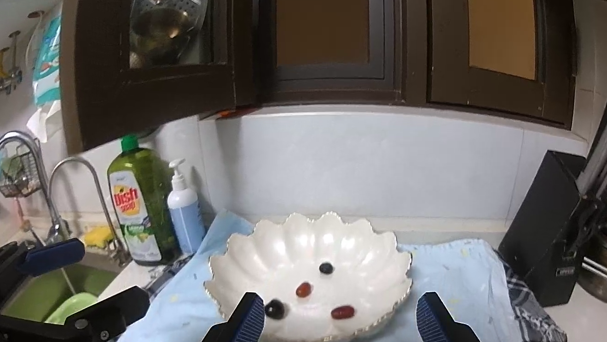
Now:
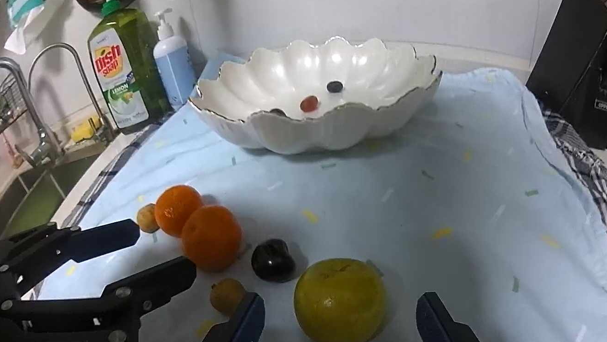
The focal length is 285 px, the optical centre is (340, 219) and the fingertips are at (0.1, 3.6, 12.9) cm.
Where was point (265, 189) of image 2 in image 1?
out of view
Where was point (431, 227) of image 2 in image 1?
out of view
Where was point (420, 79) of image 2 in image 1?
[397, 277]
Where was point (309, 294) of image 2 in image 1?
out of view
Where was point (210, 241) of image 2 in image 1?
out of view
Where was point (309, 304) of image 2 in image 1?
out of view
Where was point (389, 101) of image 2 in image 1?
[369, 293]
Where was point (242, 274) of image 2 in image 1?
out of view
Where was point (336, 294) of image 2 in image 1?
out of view
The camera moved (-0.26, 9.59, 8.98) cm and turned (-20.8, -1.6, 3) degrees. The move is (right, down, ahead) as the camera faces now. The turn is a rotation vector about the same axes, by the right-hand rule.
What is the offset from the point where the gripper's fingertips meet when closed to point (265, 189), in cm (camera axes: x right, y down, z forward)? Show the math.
Same point in image 1: out of view, so can't triangulate
Depth by eye ≈ 24.1 cm
Right of the camera ≈ -6.5 cm
Down from the camera ≈ -2.6 cm
Offset = (right, down, depth) − fingertips = (-6.5, -2.6, 24.1) − (0.1, 3.6, 12.9) = (-6.6, -6.2, 11.2) cm
Between the fingers? no
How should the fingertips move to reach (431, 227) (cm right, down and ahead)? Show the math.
Same point in image 1: out of view, so can't triangulate
Depth by eye ≈ 20.0 cm
Right of the camera ≈ 6.7 cm
Down from the camera ≈ 0.6 cm
Offset = (right, down, depth) − fingertips = (6.7, 0.6, 20.0) − (0.1, 3.6, 12.9) = (6.6, -3.0, 7.1) cm
Between the fingers? no
